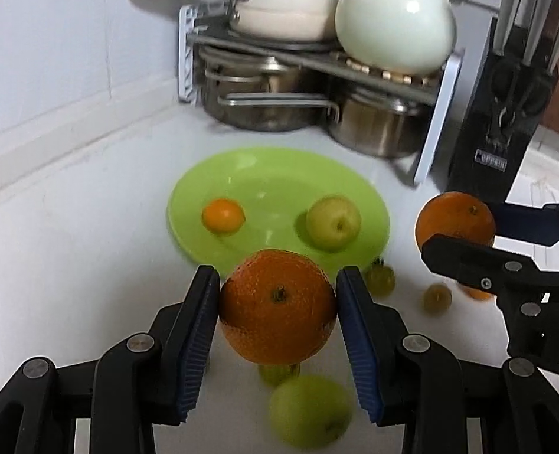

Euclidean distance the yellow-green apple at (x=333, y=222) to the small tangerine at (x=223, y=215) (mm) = 99
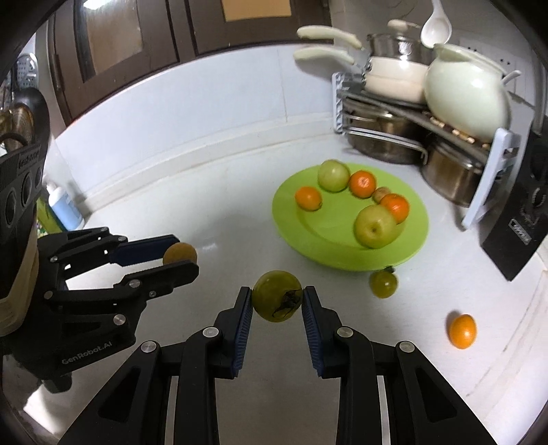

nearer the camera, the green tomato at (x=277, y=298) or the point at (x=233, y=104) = green tomato at (x=277, y=298)
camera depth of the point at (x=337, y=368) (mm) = 64
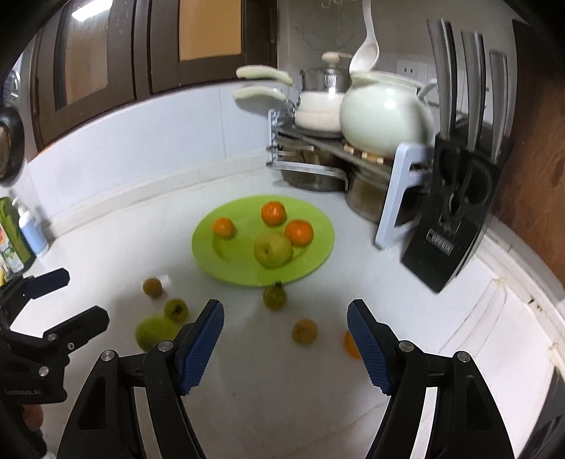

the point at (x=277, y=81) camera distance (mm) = 468
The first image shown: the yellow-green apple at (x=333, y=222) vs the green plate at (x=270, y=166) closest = yellow-green apple
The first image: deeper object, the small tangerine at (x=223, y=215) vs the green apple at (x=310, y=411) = small tangerine
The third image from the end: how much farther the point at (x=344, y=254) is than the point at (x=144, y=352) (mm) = 253
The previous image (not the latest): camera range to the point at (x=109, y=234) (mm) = 136
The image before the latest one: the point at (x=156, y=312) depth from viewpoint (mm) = 214
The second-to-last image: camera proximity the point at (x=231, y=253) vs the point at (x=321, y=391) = point at (x=321, y=391)
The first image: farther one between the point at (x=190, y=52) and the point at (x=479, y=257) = point at (x=190, y=52)
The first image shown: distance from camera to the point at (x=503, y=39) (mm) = 289
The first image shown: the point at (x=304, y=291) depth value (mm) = 112
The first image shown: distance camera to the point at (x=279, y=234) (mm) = 352
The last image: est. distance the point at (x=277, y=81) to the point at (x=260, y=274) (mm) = 513
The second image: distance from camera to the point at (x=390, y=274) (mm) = 186
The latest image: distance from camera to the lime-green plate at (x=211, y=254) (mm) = 302
